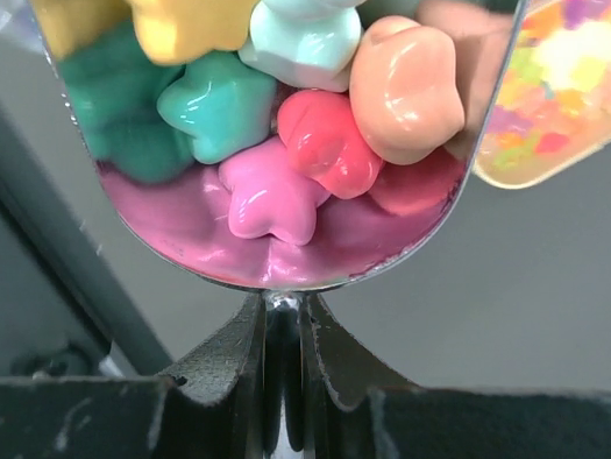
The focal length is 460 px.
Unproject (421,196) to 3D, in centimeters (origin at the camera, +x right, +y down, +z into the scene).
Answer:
(2.8, -0.8, 10.9)

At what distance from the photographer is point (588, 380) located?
43.0cm

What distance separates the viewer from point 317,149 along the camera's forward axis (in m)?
0.101

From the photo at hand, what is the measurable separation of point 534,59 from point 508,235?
0.428 feet

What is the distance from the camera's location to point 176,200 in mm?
111

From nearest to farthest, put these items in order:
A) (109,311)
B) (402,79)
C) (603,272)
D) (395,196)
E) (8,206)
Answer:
1. (402,79)
2. (395,196)
3. (8,206)
4. (109,311)
5. (603,272)

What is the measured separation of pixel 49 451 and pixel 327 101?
0.086 m

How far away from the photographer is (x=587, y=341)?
0.413 metres

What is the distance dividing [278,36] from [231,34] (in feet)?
0.033

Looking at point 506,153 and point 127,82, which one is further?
point 506,153

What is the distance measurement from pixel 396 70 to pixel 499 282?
0.326 m

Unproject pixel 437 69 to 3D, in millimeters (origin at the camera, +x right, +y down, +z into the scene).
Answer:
(26, -31, 89)

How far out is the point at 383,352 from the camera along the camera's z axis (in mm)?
379

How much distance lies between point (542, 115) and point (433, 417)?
13.12 inches

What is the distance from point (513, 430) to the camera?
0.032 meters

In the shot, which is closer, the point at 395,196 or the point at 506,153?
the point at 395,196

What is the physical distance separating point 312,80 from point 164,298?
0.265 m

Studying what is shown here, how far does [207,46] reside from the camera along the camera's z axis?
0.093 meters

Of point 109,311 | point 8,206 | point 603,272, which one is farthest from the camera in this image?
point 603,272

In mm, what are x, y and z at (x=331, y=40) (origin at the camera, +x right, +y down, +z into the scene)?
(5, -38, 92)

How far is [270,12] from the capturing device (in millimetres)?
90

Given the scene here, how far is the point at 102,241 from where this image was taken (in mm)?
307

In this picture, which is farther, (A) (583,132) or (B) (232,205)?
(A) (583,132)
